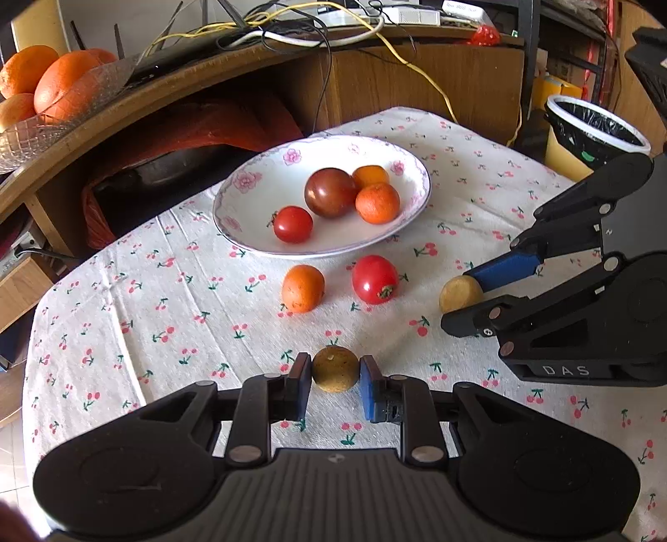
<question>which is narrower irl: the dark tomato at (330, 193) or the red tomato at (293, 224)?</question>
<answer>red tomato</answer>
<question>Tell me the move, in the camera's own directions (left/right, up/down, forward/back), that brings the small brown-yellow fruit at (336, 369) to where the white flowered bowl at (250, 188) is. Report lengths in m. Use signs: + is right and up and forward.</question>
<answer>[-0.080, +0.133, +0.134]</answer>
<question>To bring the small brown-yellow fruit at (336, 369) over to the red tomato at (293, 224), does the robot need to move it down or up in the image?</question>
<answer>up</answer>
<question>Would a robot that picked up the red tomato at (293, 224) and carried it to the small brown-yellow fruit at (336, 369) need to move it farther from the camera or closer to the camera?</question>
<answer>closer</answer>
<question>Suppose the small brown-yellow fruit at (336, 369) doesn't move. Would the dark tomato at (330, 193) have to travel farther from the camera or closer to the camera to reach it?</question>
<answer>closer</answer>
